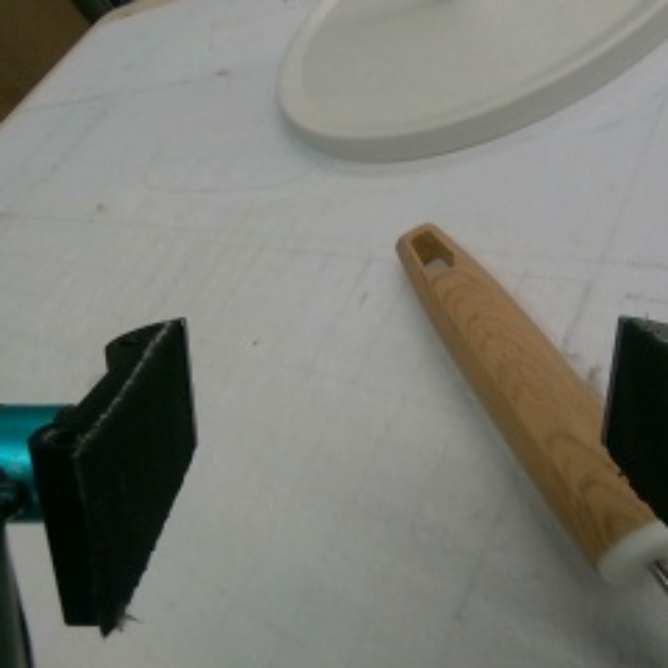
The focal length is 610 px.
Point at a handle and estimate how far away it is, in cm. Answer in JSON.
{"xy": [538, 402], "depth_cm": 14.2}
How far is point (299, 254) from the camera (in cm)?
24.3
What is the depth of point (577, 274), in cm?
17.6
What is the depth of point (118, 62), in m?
0.536
